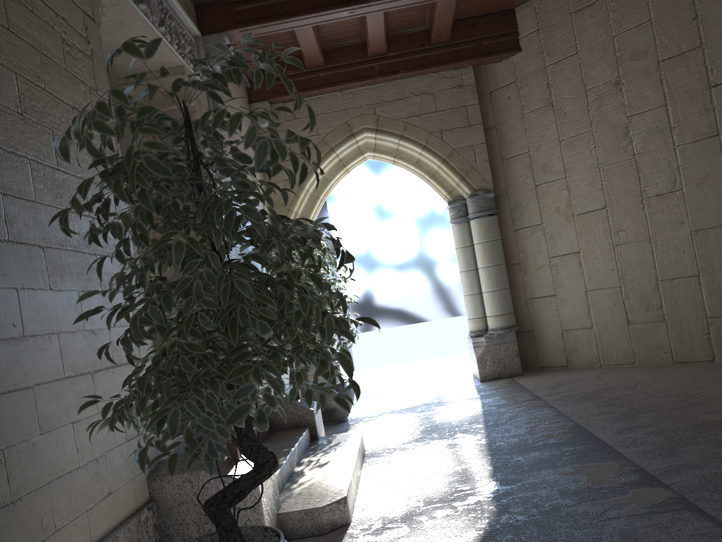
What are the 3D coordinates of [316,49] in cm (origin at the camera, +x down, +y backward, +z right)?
(-218, -543, -39)

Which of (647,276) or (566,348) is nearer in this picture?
(647,276)

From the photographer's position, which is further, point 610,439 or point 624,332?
point 624,332

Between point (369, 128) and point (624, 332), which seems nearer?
point (624, 332)

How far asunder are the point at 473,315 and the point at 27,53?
4649mm

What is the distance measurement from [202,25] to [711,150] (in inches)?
151

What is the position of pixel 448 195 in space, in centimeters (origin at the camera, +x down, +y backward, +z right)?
(-101, -604, 85)

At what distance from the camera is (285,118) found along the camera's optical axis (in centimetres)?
597

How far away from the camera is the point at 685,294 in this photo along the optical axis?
16.2ft

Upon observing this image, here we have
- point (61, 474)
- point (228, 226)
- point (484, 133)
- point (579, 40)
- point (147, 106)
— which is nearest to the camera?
point (228, 226)

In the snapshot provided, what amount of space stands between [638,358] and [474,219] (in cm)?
189

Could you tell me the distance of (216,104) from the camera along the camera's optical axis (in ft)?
14.3

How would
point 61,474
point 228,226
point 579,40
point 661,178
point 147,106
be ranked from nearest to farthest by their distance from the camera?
point 228,226
point 147,106
point 61,474
point 661,178
point 579,40

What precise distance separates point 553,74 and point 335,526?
453 cm

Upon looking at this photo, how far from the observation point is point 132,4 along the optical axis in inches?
121

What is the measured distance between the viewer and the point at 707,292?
481 cm

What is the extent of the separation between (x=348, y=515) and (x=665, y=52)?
4310 millimetres

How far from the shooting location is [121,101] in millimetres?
1411

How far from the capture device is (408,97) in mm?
5907

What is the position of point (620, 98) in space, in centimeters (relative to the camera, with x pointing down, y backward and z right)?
(-165, -512, 212)

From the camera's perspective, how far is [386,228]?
7783 millimetres

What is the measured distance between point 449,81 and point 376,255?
2.50 metres

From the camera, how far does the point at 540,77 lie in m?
5.61
